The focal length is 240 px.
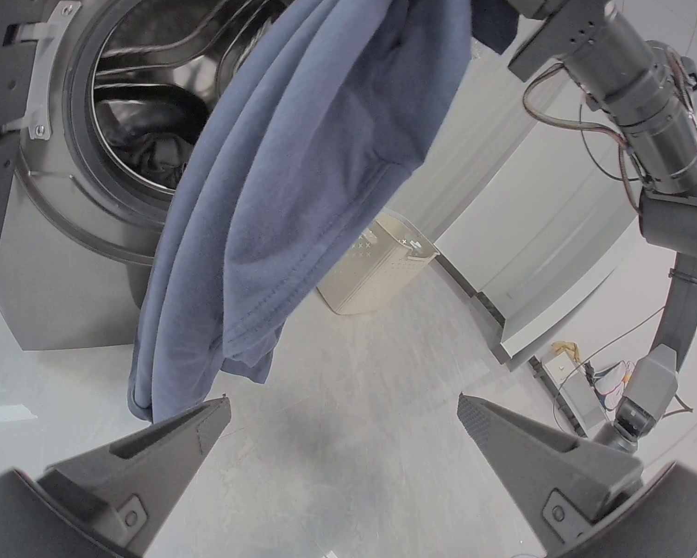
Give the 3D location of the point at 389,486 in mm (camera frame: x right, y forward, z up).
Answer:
(107, 479, -519)

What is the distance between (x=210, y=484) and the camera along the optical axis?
0.972 feet

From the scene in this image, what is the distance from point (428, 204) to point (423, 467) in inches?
68.51

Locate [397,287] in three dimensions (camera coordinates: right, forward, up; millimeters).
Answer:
(194, 944, -32)

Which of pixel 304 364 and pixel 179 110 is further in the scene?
pixel 304 364

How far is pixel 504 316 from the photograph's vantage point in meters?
2.26

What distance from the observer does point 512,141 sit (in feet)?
5.73

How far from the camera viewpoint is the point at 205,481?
29.5 centimetres

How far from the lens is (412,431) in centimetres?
65.9

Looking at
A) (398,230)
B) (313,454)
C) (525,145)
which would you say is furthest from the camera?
(525,145)

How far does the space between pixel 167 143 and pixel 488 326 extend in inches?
96.67

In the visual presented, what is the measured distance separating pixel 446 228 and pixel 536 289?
1130 mm

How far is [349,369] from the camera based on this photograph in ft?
2.31

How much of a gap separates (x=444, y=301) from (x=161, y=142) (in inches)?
70.17

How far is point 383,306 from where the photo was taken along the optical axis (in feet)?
3.64

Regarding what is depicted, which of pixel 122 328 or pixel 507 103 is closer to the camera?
pixel 122 328

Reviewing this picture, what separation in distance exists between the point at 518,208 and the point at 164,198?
8.624ft

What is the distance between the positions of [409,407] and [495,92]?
179.6 cm

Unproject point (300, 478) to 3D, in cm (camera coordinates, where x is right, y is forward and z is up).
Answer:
(-9.4, 39.5, -40.7)

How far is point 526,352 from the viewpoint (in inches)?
58.47

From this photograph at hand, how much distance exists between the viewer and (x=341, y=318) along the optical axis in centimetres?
85.7

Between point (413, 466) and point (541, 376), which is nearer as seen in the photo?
point (413, 466)

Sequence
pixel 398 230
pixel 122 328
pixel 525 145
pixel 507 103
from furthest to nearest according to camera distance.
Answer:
pixel 525 145 → pixel 507 103 → pixel 398 230 → pixel 122 328
